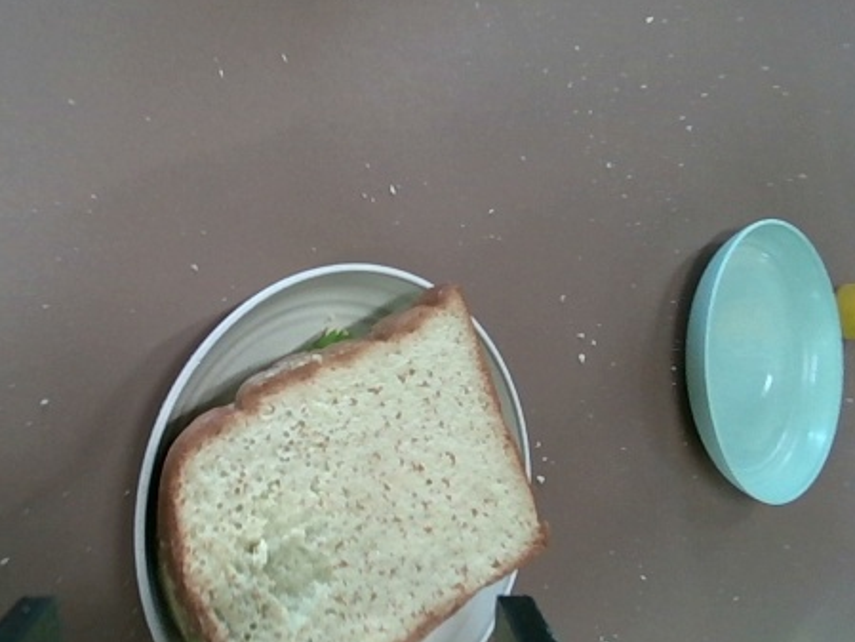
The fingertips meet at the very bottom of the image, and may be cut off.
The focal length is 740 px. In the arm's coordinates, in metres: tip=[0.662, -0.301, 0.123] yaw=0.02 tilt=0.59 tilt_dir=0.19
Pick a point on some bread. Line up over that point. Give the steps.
Bread: pixel (339, 505)
Where the gripper would land: (106, 505)
Offset right in the image ≈ 0.066 m
Offset up in the image ≈ 0.002 m
Image right, in the arm's axes = (cos(yaw), sin(yaw)) = (cos(0.02), sin(0.02)) = (1.000, 0.020)
Image up, in the arm's axes = (-sin(yaw), cos(yaw)) = (-0.020, 1.000)
Move = offset right × image right + offset up × image up = 0.066 × (1.000, 0.020) + 0.002 × (-0.020, 1.000) = (0.066, 0.003) m
New position = tip + move = (0.662, -0.301) + (0.066, 0.003) = (0.728, -0.298) m
Distance to move = √(0.066² + 0.003²) = 0.066 m
Already lined up (within 0.02 m)? 0.066 ≥ 0.02, so no
